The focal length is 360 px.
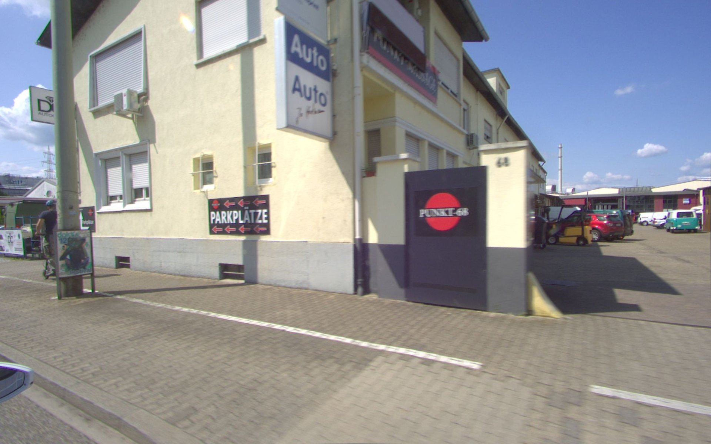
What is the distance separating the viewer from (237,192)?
806 centimetres

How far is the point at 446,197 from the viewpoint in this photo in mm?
5490

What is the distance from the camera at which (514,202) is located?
197 inches

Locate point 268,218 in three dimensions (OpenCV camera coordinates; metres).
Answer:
(-1.83, -0.20, 7.59)

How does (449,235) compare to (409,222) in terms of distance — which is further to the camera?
(409,222)

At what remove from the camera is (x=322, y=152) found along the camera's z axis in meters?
6.77

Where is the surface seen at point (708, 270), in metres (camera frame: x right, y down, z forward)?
(9.85, 1.12, 10.15)

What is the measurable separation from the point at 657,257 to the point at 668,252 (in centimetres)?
297

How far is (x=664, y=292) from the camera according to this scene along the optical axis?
6.85m

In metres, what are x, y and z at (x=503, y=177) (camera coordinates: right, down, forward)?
(2.06, -0.70, 5.08)

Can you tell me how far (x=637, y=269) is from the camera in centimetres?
1006

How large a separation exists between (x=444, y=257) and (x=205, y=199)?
19.5ft

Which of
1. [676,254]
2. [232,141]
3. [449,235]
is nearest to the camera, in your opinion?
[449,235]

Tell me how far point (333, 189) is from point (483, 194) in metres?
2.68

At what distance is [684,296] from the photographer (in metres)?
6.35

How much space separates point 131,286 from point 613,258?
15020mm

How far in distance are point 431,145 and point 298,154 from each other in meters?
4.52

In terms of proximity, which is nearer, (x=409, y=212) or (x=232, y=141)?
(x=409, y=212)

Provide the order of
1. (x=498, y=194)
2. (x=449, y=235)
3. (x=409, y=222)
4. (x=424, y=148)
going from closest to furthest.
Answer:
(x=498, y=194)
(x=449, y=235)
(x=409, y=222)
(x=424, y=148)

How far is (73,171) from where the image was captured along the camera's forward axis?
7.17 meters

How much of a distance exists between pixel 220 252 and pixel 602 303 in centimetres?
750

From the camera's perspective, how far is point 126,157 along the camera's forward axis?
1072cm
